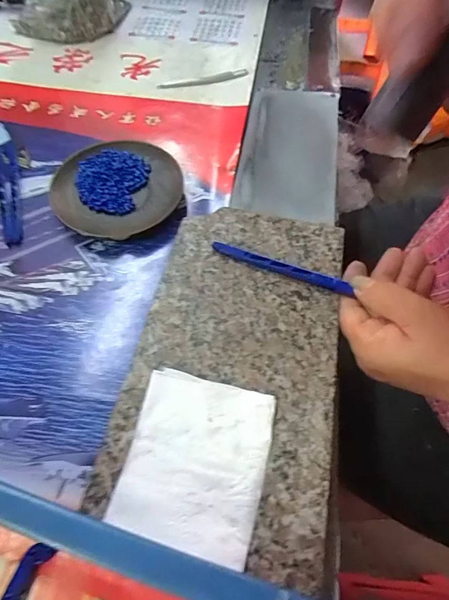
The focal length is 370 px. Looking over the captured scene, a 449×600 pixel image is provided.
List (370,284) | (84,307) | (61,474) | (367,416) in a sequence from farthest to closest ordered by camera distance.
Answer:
(367,416) → (84,307) → (370,284) → (61,474)

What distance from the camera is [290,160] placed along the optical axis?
0.365 meters

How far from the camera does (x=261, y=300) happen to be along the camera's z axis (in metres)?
0.270

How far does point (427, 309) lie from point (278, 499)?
14.2 centimetres

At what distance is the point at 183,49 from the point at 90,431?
463 mm

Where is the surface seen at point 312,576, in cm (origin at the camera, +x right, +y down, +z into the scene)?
(4.5, 14.0, 19.1)

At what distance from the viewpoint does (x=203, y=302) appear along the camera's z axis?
0.268m

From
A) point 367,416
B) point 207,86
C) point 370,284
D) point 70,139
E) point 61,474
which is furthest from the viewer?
point 207,86

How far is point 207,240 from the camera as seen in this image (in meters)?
0.296

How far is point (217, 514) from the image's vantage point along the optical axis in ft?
0.663

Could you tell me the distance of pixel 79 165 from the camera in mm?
350

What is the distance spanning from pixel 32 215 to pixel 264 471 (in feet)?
0.948

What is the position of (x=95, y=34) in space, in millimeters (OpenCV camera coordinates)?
(-166, -341, 481)

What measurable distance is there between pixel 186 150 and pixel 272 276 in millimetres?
184

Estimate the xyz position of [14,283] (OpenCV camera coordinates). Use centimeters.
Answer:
(-16.9, -1.3, 30.1)

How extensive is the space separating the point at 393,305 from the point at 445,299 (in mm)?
76

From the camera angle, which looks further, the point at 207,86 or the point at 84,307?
the point at 207,86

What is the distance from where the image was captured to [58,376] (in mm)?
263

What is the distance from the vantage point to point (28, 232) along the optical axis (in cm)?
32.5

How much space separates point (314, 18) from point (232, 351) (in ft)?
1.674

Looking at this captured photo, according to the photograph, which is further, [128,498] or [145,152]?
[145,152]

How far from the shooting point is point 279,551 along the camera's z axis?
0.196 m

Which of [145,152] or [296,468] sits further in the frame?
[145,152]
